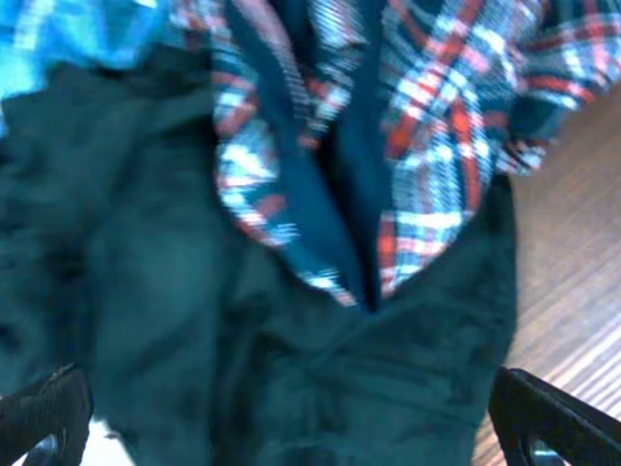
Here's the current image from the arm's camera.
the black garment at (250, 376) horizontal side vs hand: left
the black garment at (250, 376) distance to camera: 19.6 cm
